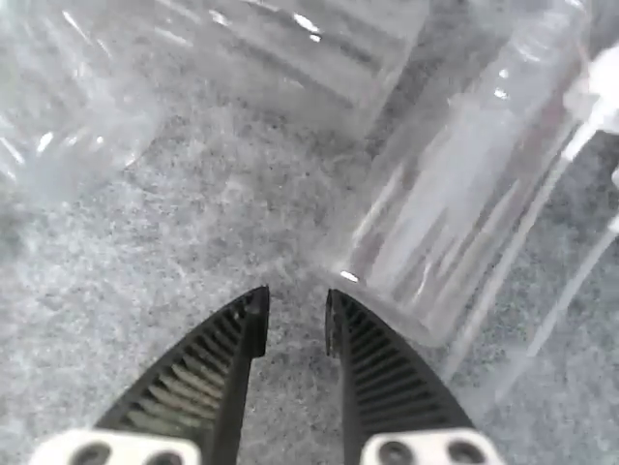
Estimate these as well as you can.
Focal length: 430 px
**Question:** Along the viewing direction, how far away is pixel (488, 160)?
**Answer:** 14.9 cm or so.

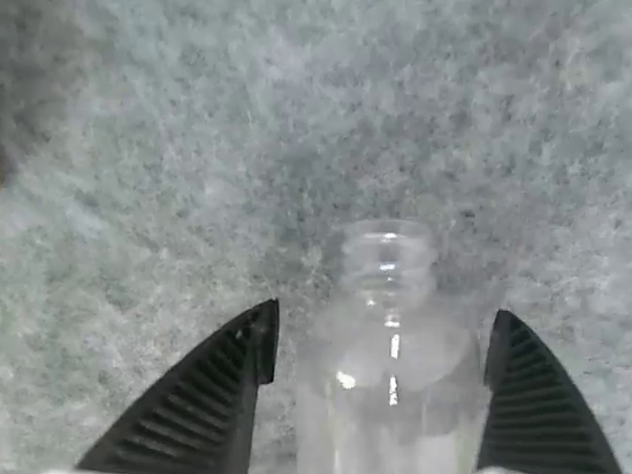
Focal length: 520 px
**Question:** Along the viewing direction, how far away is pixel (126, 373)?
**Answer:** 14.0 cm or so.

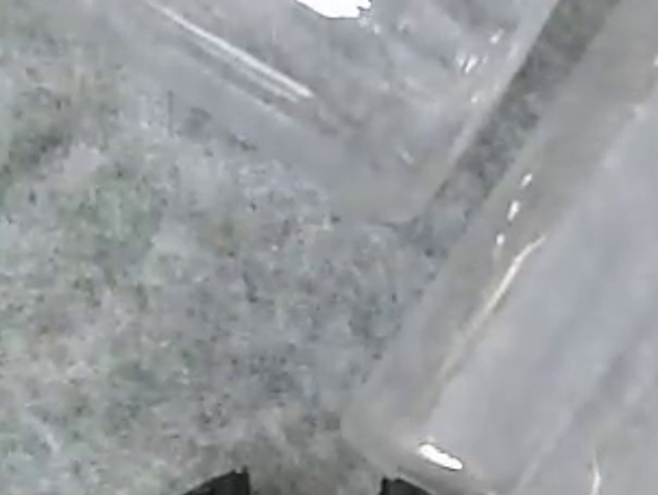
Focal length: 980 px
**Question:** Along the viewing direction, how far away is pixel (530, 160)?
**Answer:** 14.6 cm or so.

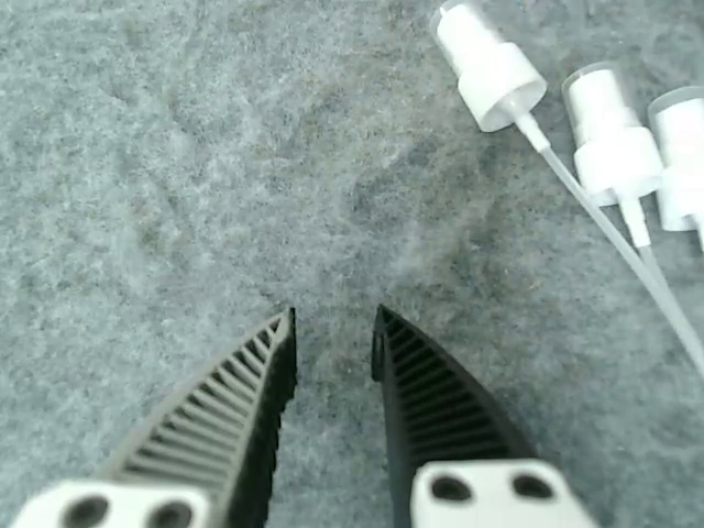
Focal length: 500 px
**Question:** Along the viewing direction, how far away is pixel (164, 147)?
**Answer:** 15.9 cm or so.

